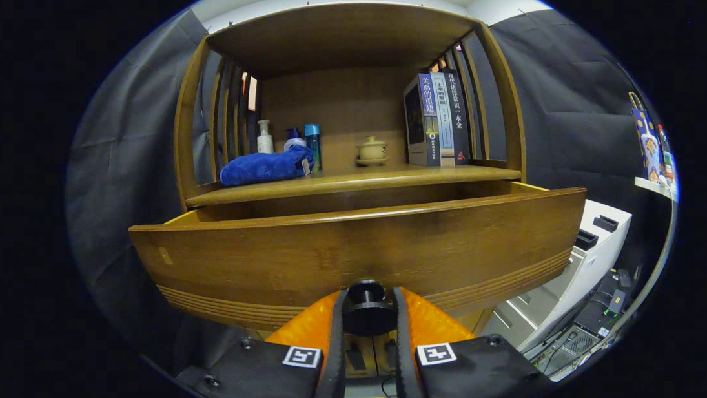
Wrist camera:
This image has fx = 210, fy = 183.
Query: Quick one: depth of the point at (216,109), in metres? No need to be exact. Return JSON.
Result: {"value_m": 0.34}
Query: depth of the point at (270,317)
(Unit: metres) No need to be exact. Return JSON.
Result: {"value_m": 0.15}
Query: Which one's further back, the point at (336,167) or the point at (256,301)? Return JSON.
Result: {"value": "point at (336,167)"}
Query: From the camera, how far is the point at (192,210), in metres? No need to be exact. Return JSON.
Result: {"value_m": 0.26}
